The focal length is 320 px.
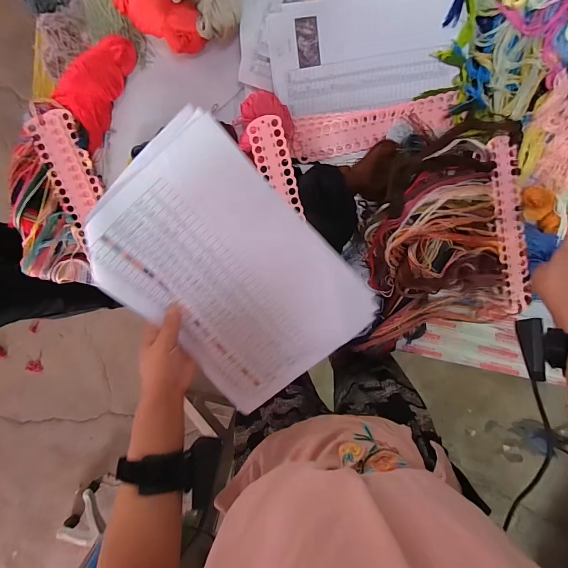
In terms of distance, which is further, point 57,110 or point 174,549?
point 57,110

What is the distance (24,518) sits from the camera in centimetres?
144.0

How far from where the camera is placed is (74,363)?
132.8 cm

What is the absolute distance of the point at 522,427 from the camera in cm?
128.2

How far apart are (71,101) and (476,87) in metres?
0.67

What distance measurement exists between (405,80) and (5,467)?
6.547 ft

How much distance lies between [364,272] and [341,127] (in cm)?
25.4

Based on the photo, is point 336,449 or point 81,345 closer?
point 336,449

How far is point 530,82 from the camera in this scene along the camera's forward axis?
0.53 m

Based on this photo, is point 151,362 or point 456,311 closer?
point 151,362

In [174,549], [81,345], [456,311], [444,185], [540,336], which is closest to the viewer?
[174,549]

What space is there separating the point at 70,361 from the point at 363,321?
4.502 feet

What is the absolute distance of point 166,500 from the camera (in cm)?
34.0

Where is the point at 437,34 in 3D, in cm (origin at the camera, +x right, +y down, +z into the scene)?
(24.2, -39.4, 50.9)

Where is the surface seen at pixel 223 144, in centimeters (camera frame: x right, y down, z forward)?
(-6.3, -14.5, 33.6)

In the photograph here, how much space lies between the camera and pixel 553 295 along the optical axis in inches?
16.93

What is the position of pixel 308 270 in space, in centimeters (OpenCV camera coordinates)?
(2.9, -1.6, 38.2)

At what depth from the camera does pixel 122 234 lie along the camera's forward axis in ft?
1.12

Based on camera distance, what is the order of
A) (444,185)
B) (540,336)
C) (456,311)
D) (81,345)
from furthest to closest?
(81,345) > (456,311) > (444,185) > (540,336)

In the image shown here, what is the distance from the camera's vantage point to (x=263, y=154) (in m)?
0.53

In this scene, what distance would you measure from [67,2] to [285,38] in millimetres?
367

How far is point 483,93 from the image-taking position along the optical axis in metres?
0.53

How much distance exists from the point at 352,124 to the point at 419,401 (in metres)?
0.50
